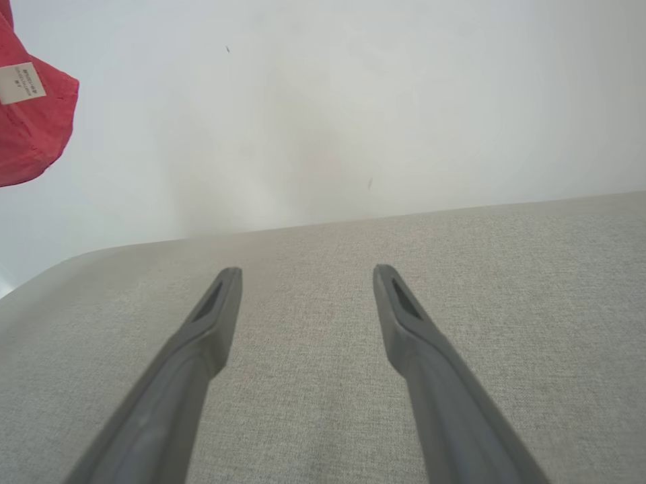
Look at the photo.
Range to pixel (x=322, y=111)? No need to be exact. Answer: 54 centimetres, roughly.
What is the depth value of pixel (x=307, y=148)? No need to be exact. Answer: About 57 centimetres.
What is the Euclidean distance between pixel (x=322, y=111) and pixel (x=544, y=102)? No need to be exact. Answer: Approximately 32 centimetres.
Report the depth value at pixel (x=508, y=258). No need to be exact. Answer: It's 27 centimetres away.
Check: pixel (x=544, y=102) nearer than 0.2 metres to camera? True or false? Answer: false
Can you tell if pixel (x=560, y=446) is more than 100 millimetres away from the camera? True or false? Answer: true
